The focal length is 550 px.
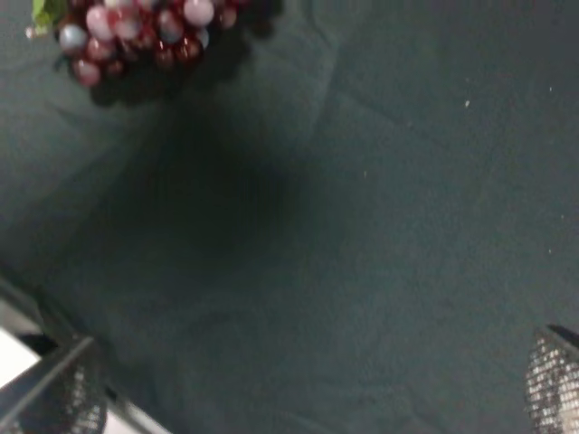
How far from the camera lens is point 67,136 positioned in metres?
0.384

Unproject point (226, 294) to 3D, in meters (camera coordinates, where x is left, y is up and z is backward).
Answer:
(0.042, -0.049, -0.355)

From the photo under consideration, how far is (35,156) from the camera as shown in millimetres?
380

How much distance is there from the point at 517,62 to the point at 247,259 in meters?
0.235

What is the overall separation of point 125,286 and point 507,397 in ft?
0.809

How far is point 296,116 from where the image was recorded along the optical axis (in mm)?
385

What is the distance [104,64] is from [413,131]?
216 millimetres

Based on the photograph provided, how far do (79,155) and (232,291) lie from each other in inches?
5.63

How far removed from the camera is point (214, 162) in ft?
1.239

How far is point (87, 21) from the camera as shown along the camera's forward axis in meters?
0.357

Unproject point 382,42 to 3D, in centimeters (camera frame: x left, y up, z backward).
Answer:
(-6.5, 12.6, -39.8)

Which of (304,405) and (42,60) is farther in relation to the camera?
(42,60)

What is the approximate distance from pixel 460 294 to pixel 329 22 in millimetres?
212

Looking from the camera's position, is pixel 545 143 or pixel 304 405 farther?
pixel 545 143

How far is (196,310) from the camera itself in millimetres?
352

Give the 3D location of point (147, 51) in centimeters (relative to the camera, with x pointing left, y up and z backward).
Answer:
(9.7, 11.3, -37.5)

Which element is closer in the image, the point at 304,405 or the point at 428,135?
the point at 304,405

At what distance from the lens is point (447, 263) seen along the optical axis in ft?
1.171

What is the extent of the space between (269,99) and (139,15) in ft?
0.323

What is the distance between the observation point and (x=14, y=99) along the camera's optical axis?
390 millimetres

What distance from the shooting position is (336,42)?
39.8 centimetres
